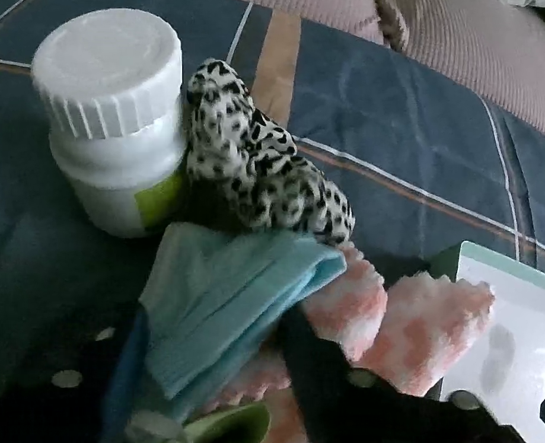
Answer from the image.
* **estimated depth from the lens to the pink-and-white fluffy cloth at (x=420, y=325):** 135 millimeters
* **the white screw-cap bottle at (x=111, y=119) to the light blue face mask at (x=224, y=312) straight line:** 66 millimeters
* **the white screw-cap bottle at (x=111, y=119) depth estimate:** 96 millimeters
